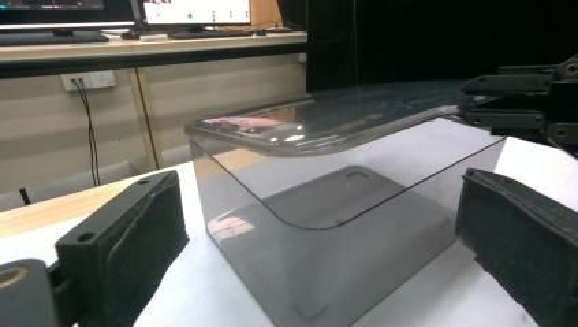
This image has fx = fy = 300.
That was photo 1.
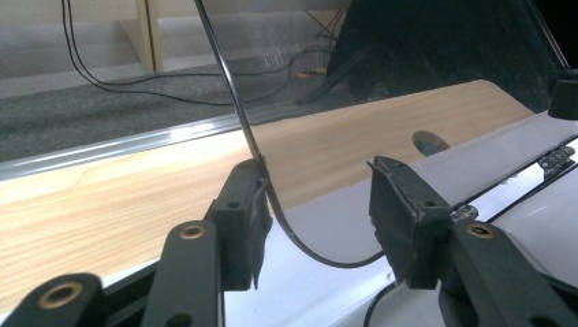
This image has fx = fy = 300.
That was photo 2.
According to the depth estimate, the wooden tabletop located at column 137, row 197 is 0.21 m from the camera.
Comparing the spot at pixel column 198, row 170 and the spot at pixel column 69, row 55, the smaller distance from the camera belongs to the spot at pixel column 198, row 170.
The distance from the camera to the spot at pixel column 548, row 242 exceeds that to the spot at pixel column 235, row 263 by 0.16 m.
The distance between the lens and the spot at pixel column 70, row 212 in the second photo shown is 0.20 m.
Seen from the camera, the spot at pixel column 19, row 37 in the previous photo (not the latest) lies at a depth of 1.19 m.
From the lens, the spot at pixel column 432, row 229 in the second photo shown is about 0.07 m away.
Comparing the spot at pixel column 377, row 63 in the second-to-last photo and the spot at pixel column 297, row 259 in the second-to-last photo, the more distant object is the spot at pixel column 377, row 63 in the second-to-last photo.
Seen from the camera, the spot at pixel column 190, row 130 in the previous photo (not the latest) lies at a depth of 0.23 m.
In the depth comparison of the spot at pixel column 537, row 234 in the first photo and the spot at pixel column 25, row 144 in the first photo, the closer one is the spot at pixel column 537, row 234 in the first photo.
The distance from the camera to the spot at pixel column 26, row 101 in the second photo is 1.04 m.
